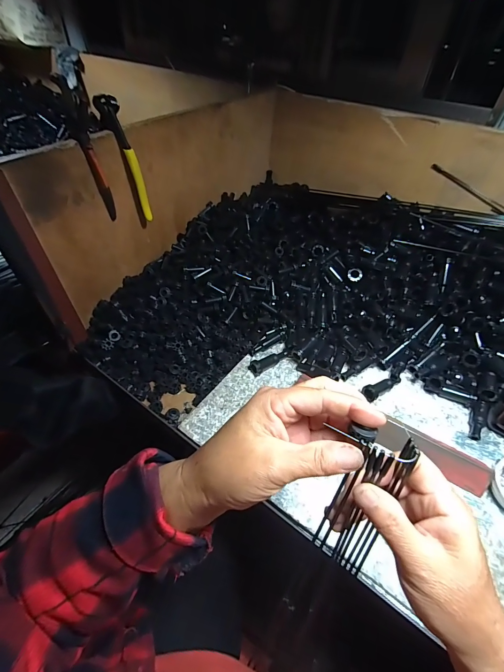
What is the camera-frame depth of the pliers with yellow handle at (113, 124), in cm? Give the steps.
Opposite edges: (95, 95), (152, 221)
True size across the line of sight ≈ 20.2 cm
Apparent size = √((152 − 95)² + (221 − 95)²) = 138 px
Focal length ≈ 310 px
Distance from the camera = focal length × true size ÷ apparent size = 310 × 20.2 ÷ 138 = 45.4 cm
